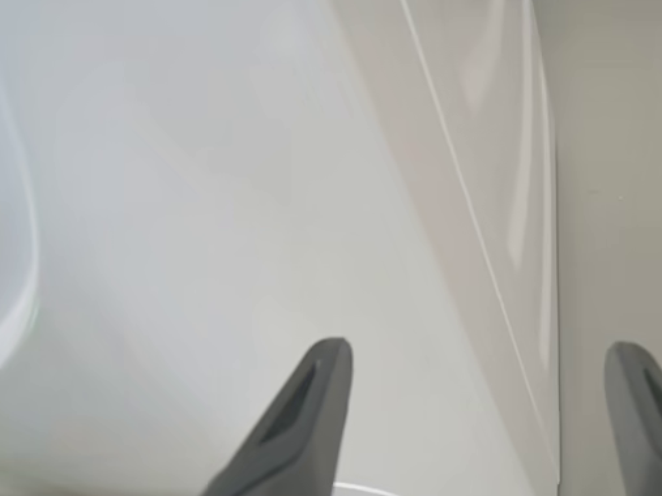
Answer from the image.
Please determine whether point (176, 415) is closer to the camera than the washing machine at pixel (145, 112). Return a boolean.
false

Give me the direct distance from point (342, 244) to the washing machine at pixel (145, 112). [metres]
around 0.053 metres

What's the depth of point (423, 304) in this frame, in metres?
around 0.174 metres

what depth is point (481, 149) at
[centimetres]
around 22.4 centimetres

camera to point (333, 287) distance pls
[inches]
around 7.0 inches

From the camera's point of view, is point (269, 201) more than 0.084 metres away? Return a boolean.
true

